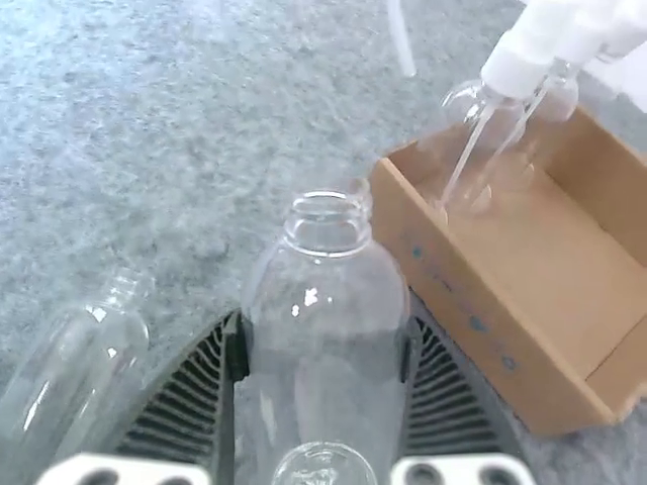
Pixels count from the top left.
Distance of the box located at (485, 303) from the lens? Answer in mm. Leave out the unit.

223

From where this photo was taken, how far away is pixel (23, 184)? Answer in mm. Leave out the unit.

260

Checking: how far is pixel (468, 80) from my camera right now? Answer in mm. Leave out the unit.

408

Depth reading at pixel (601, 308)? Answer in mm. Leave out the unit.

301

Need to know how much deeper pixel (261, 33) is than pixel (575, 364). Answer in mm. Leave out the unit.

104

Compute the depth of pixel (478, 17) in camera coordinates. Answer in mm. Leave out the unit.

472

Determine the distance from the box located at (485, 303) to pixel (575, 364). Answer in mm. Leave out the unit.

99

How much distance separates the camera from pixel (194, 89)? Answer in mm. Leave out the unit.

327

